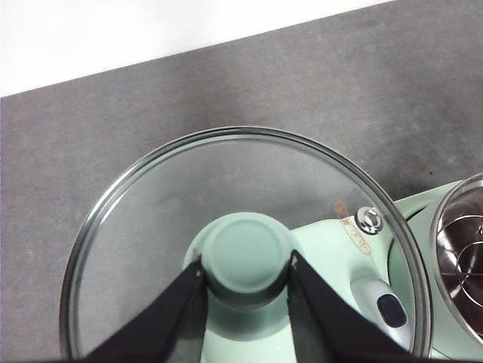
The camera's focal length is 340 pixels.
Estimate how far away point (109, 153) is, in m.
0.45
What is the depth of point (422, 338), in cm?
14.3
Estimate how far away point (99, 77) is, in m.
0.49
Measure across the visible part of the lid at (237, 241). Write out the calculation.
Physical span ≈ 15.6 cm
Opposite edges: (75, 243), (413, 240)
Span in the image = √((413 - 75)² + (243 - 240)²) = 338 px
